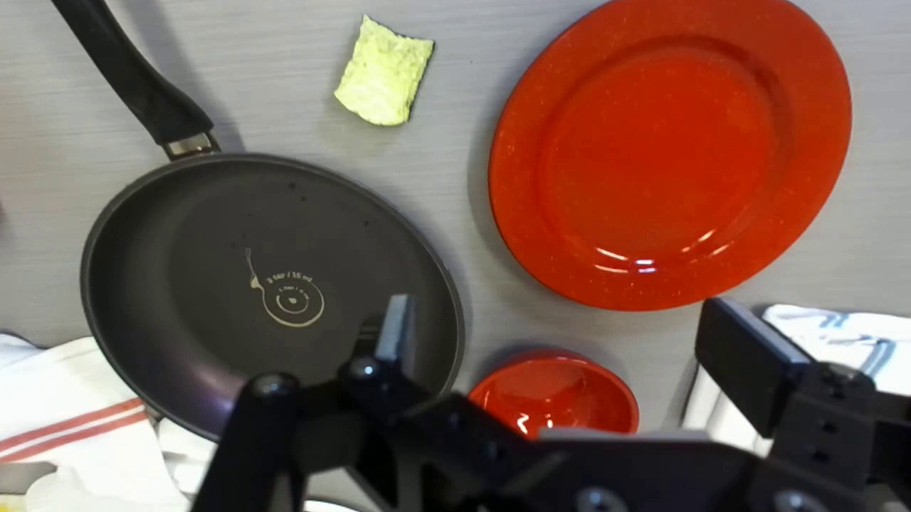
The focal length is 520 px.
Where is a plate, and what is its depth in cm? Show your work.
Position in the image: (669, 156)
Endpoints: (490, 156), (845, 156)
Size in the image = 845 - 490 = 355 px
Actual size ≈ 26.0 cm
Distance from the camera = focal length * actual size / size in the image = 520 * 26.0 / 355 = 38.1 cm
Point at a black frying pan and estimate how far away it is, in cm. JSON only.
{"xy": [264, 284], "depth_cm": 47.7}
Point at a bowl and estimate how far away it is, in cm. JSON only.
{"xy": [558, 398], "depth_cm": 53.8}
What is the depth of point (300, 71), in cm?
39.0
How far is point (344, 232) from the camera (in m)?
0.448
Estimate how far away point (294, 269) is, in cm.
46.8
